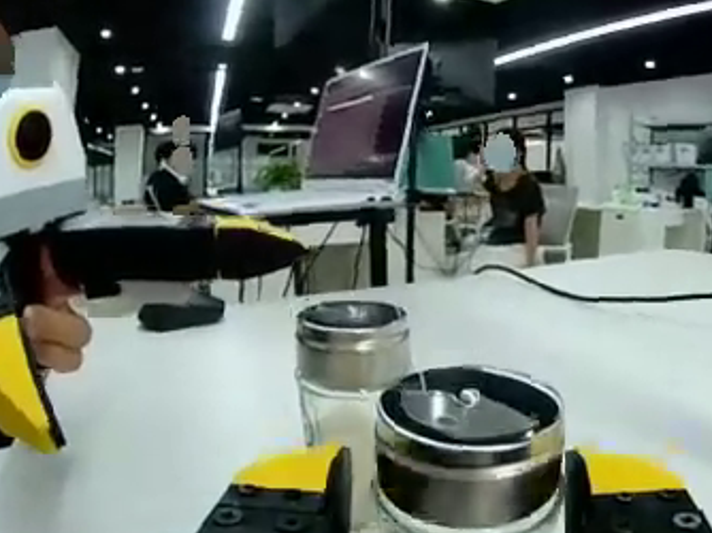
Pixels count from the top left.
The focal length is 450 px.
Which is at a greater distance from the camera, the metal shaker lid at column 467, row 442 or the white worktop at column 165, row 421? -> white worktop
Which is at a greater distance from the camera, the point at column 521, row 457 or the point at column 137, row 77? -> point at column 137, row 77
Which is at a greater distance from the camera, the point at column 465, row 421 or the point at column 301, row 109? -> point at column 301, row 109
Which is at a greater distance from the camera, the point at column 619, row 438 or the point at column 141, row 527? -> point at column 619, row 438
